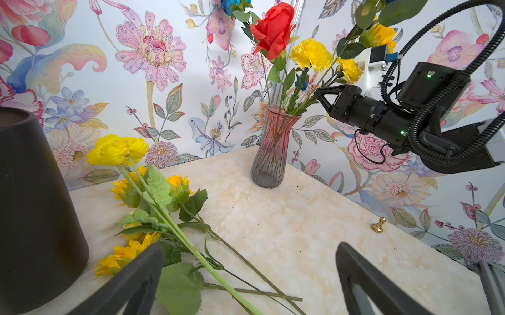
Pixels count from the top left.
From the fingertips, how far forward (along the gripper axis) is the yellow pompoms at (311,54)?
Around 29.2 cm
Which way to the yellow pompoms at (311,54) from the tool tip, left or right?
Right
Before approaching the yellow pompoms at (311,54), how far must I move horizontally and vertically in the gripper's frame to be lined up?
10.9 cm right, 9.3 cm up
